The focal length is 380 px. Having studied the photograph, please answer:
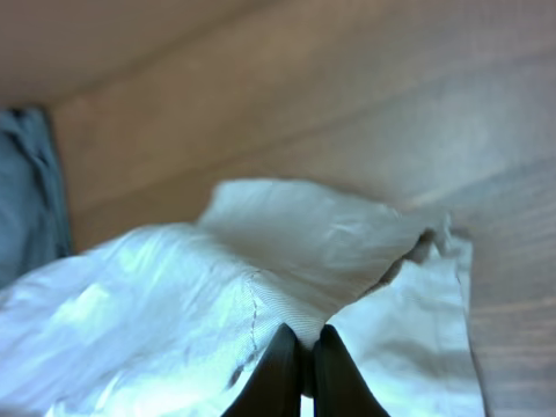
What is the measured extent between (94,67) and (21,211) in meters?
0.218

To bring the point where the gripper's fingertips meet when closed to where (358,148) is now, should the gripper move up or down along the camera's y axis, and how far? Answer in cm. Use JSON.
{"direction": "up", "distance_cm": 9.6}

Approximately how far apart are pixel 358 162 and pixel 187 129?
225mm

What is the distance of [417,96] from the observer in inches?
14.19

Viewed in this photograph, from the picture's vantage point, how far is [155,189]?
1.633ft

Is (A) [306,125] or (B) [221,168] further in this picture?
(B) [221,168]

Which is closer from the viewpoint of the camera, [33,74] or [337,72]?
[337,72]

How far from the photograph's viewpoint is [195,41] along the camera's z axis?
48.1 centimetres

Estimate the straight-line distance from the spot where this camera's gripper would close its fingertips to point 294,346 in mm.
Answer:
16

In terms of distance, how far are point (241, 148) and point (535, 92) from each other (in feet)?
0.993

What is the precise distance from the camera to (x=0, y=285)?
0.554 m

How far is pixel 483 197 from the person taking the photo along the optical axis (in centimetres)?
33.1

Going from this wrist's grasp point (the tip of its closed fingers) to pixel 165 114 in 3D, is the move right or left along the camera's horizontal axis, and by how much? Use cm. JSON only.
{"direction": "left", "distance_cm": 15.2}

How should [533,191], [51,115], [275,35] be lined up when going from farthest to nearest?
[51,115]
[275,35]
[533,191]

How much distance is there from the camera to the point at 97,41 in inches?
17.67

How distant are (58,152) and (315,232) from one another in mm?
427

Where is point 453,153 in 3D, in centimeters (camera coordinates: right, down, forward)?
(16.7, -5.2, 34.4)

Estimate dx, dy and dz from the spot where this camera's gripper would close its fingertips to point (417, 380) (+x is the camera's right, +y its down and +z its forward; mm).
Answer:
(120, 122, 237)

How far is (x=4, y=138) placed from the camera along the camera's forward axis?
550 millimetres

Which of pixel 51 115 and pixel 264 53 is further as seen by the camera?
pixel 51 115

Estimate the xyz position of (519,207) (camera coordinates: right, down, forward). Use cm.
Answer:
(21.5, 0.0, 31.8)

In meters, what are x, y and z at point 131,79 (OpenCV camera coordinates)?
(-0.198, -0.176, 0.525)

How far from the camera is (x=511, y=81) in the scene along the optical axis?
1.065 ft

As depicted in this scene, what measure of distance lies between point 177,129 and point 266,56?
0.146m

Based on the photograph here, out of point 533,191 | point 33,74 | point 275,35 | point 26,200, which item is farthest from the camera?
point 26,200

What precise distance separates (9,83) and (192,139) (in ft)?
0.804

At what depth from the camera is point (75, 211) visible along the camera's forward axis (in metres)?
0.560
